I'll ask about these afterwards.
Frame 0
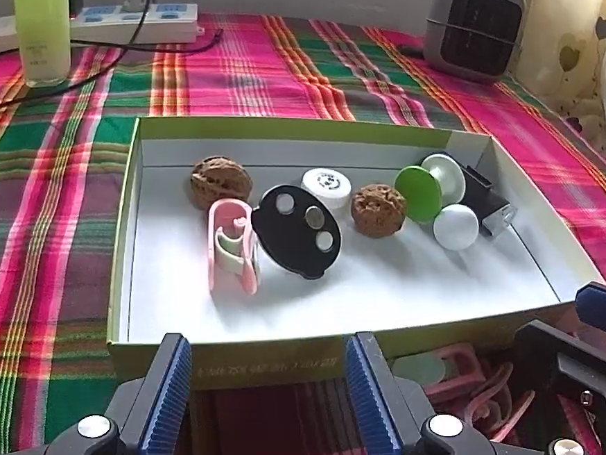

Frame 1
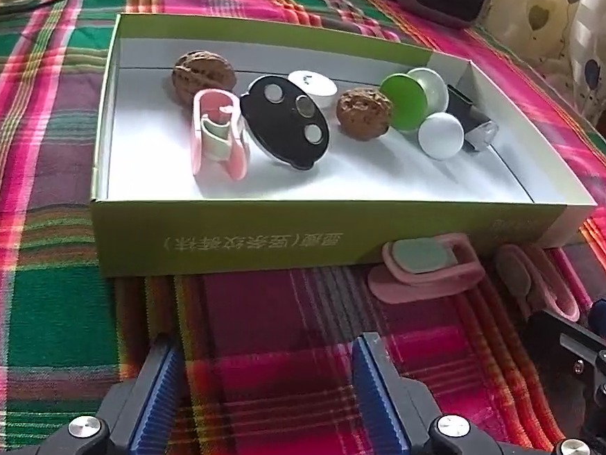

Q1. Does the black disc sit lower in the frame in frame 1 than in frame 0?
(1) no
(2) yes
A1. (1) no

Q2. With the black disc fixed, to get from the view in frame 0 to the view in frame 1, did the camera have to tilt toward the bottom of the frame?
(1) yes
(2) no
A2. (1) yes

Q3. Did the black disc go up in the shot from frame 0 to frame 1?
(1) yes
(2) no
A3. (1) yes

